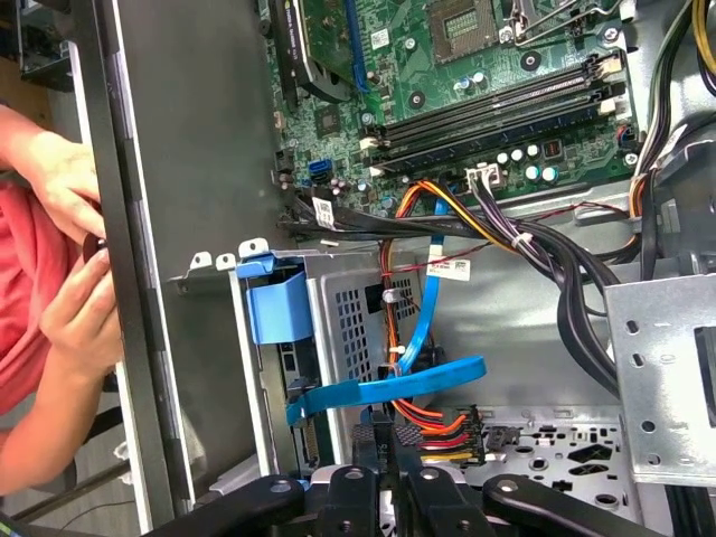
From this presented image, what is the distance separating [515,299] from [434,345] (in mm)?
63

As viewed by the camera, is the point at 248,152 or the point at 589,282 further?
the point at 248,152

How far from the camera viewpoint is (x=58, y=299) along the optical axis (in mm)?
421

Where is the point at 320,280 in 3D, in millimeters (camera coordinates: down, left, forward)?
(3, 16, 211)

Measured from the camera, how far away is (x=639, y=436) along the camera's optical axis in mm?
133

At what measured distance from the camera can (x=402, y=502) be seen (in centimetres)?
11.5

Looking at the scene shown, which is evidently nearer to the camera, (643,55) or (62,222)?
(643,55)

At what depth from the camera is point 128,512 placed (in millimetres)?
1792

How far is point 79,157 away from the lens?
0.459 meters

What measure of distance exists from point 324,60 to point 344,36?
39mm

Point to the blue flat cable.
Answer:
[392, 385]

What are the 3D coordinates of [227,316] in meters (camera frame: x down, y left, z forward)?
(0.028, 0.082, 0.287)

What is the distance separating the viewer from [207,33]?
0.300 meters

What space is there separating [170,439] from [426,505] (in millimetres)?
169

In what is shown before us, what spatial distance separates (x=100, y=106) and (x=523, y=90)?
0.239 metres

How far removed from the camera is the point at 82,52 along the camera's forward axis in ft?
0.741

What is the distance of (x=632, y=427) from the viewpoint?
134 mm

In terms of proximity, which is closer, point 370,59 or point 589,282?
point 589,282
